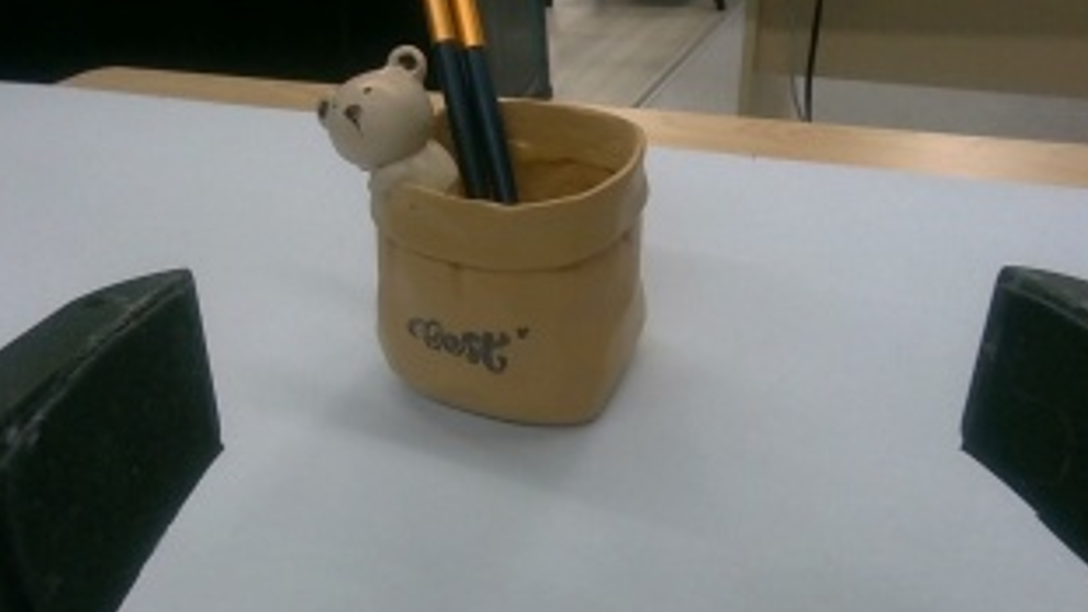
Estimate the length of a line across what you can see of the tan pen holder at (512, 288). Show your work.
True span ≈ 7.4 cm
Edges: (379, 262), (638, 262)
Span in the image = 638 - 379 = 259 px
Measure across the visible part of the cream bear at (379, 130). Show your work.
True span ≈ 2.6 cm
Edges: (334, 144), (431, 116)
Span in the image = √((431 - 334)² + (144 - 116)²) = 101 px
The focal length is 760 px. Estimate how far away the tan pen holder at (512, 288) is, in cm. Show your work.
Depth = focal length · true span / span in the image = 760 · 7.4 / 259 = 21.7 cm
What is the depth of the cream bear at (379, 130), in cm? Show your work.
Depth = focal length · true span / span in the image = 760 · 2.6 / 101 = 19.6 cm
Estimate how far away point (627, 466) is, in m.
0.215
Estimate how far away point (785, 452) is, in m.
0.214
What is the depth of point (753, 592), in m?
0.179
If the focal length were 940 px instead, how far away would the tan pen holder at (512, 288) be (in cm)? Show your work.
Depth = focal length · true span / span in the image = 940 · 7.4 / 259 = 26.9 cm
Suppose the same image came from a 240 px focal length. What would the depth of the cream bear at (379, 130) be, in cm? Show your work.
Depth = focal length · true span / span in the image = 240 · 2.6 / 101 = 6.2 cm
